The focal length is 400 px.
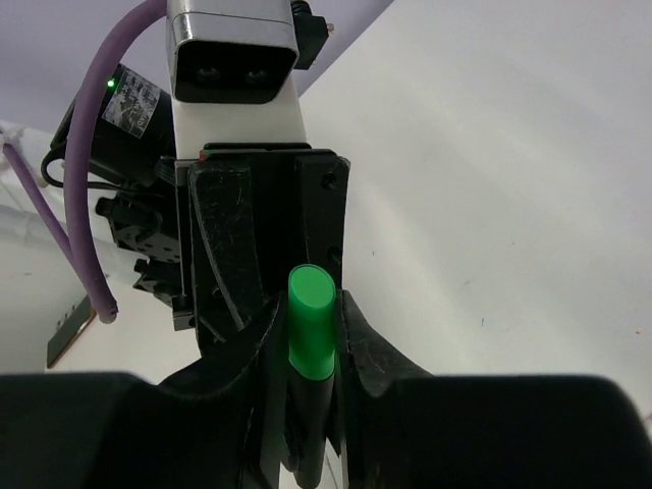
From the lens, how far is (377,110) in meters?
0.513

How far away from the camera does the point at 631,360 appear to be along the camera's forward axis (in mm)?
253

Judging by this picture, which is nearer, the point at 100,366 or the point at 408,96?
the point at 408,96

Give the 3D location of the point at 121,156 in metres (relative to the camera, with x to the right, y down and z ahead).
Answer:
(-0.115, -0.051, 0.223)

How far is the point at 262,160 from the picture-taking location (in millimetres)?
168

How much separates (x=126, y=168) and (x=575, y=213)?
1.048 feet

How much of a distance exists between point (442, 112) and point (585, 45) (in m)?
0.139

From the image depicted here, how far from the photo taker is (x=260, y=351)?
0.290 ft

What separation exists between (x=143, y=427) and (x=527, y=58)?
47.2 centimetres

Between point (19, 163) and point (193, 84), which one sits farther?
point (19, 163)

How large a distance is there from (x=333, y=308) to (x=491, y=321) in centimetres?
23.0

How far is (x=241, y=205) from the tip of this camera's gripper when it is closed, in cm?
4.7

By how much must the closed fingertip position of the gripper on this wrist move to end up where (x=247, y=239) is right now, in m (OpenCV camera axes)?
(-0.027, -0.022, 0.011)

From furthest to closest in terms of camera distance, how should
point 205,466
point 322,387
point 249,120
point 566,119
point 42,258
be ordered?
point 42,258 → point 566,119 → point 249,120 → point 322,387 → point 205,466

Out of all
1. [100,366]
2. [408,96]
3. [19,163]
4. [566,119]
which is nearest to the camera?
[19,163]

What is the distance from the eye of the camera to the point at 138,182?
24.6cm

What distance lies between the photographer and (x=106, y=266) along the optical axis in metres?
0.378

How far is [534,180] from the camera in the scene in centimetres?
34.3

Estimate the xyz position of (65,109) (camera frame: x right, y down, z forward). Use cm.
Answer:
(-37.1, -19.6, 56.3)

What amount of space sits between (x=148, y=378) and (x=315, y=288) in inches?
21.22

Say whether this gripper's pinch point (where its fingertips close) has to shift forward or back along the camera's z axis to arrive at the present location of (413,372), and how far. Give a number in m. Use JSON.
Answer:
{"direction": "back", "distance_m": 0.070}

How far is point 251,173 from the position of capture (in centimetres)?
16.6

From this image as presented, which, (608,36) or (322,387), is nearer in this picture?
(322,387)

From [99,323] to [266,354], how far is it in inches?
31.11

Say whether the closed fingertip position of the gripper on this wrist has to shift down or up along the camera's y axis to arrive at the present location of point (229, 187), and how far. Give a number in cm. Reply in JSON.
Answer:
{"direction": "up", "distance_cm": 4.2}

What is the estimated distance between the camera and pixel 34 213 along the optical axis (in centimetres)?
32.4

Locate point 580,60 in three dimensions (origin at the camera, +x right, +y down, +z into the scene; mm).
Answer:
(231, -171, 363)
